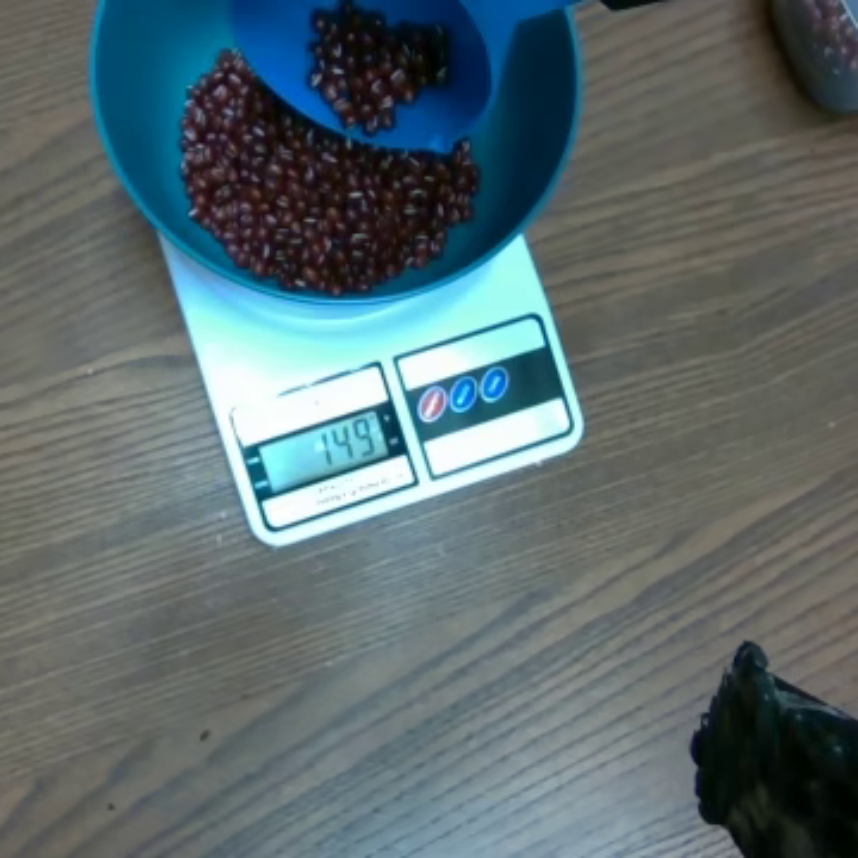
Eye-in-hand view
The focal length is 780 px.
wrist-cam fingertip alignment to the small blue scoop at (x=275, y=34):
Left 3 cm, up 8 cm.
the blue bowl at (x=158, y=36) in-plane end effector correction:
Left 7 cm, up 8 cm.
fingertip distance (the display at (x=339, y=444)):
24 cm.
fingers to the blue bowl at (x=158, y=36) forward along the gripper's pointing direction:
26 cm.
the white scale at (x=392, y=401) ahead of fingertips along the gripper's pointing direction:
24 cm.
